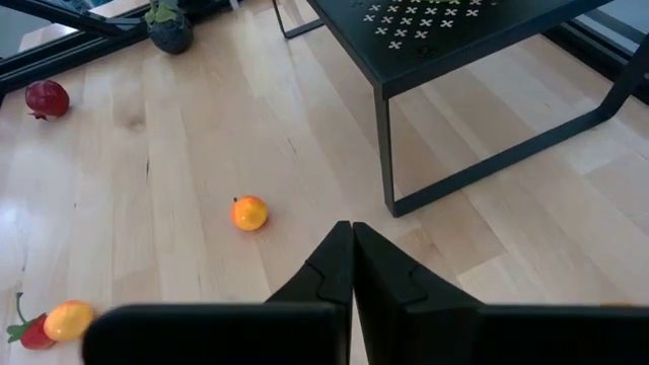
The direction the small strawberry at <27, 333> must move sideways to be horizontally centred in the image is right.
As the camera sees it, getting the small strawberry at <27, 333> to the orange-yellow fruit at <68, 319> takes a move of 3.9 cm to the right, 1.4 cm up and 0.7 cm back.
